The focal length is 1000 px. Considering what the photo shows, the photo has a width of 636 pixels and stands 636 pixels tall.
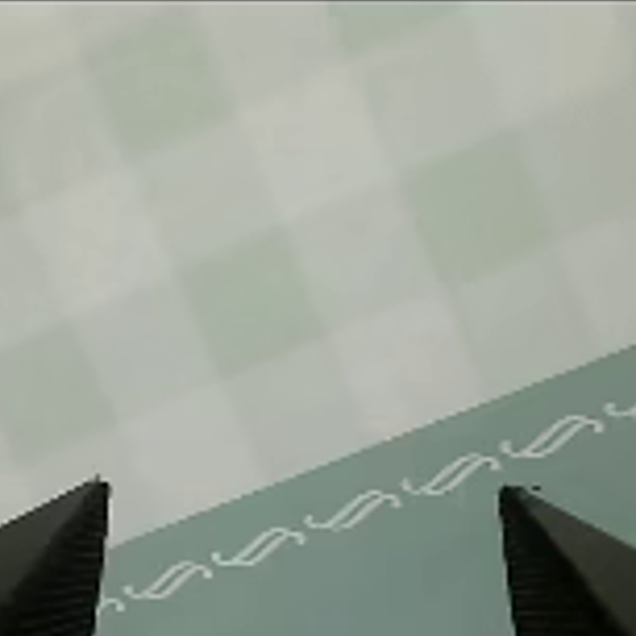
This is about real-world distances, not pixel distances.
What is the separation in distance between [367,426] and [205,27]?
138 mm

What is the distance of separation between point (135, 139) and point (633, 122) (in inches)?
6.19

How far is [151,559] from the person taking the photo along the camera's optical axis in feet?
1.128

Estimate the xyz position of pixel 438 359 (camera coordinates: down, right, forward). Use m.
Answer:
(0.013, 0.039, 0.323)

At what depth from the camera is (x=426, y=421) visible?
0.326 m

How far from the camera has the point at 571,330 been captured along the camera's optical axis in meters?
0.317

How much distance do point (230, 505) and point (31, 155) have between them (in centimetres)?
13.4

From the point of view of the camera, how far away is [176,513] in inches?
13.40

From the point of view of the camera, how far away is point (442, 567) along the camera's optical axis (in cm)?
33.1

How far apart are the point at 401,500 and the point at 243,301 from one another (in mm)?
84

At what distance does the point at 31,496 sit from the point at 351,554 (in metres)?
0.113

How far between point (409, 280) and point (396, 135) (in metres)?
0.046

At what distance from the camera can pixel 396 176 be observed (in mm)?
319

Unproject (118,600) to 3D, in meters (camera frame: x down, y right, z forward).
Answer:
(0.099, -0.070, 0.346)

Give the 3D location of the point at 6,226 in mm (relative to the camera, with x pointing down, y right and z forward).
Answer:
(-31, -104, 337)

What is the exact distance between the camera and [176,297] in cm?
33.2

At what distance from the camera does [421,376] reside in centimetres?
32.5

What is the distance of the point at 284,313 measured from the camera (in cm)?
32.8
